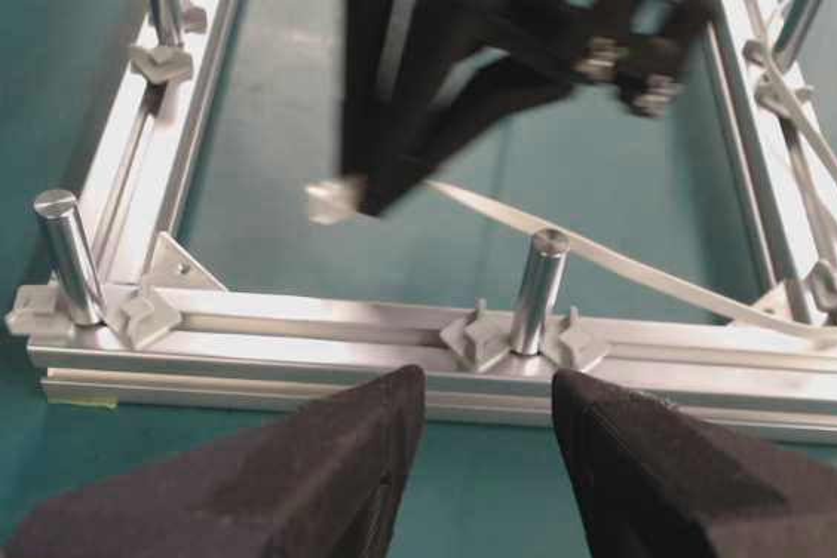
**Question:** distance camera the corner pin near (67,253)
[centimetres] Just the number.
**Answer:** 28.6

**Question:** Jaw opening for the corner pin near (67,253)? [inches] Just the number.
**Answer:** 0.5

